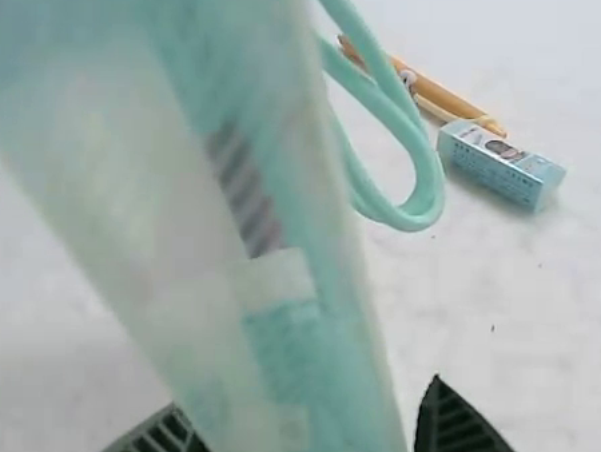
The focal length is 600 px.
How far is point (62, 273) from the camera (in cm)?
28.5
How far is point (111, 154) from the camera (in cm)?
7.3
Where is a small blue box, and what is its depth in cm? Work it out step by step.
Location: (520, 175)
Endpoints: (440, 132), (552, 192)
Apparent size = √((552 - 440)² + (192 - 132)²) = 127 px
Real size ≈ 5.3 cm
Depth = focal length × real size / apparent size = 600 × 5.3 / 127 = 25.0 cm
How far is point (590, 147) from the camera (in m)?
0.25
